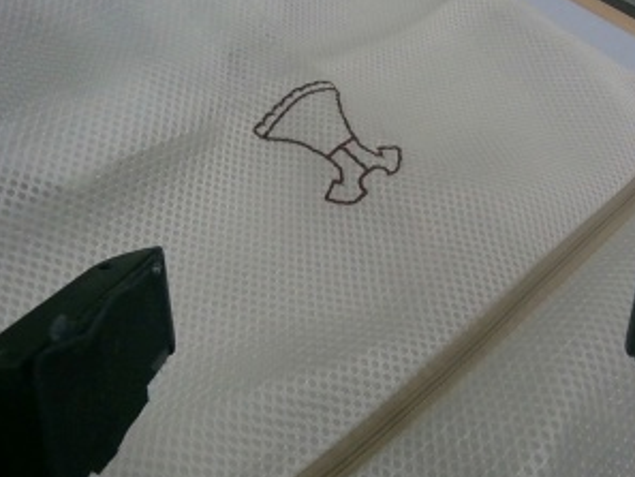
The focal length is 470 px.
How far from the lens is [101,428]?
0.07m

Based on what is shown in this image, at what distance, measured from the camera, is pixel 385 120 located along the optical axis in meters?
0.25

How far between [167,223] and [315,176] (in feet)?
0.23

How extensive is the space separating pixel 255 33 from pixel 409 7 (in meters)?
0.11

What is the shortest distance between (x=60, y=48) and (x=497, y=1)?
27.1 centimetres

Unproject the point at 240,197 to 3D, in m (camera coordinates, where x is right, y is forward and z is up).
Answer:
(-0.035, 0.221, 0.019)

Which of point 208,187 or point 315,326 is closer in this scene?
point 315,326

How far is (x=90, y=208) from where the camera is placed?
8.01 inches

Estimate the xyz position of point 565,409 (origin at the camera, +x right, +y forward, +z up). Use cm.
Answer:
(9.2, 16.5, -6.4)

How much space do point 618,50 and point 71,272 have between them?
13.90 inches

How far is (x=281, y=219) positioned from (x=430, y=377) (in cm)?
9.5

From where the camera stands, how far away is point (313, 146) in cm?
23.4

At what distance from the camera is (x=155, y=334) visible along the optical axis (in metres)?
0.09

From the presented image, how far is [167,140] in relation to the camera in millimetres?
222

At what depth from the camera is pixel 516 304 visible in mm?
191

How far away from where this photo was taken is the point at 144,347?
8.2 cm

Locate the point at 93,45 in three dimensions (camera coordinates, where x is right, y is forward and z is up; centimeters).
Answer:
(-11.1, 24.0, 9.6)

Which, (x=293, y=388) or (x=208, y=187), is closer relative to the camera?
(x=293, y=388)

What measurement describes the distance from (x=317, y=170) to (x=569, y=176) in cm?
13.2

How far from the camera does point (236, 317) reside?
19.2 centimetres

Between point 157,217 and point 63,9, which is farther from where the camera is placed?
point 63,9

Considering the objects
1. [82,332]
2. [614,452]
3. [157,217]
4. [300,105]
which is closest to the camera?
[82,332]

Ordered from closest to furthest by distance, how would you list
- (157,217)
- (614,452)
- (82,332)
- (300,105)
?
(82,332)
(614,452)
(157,217)
(300,105)
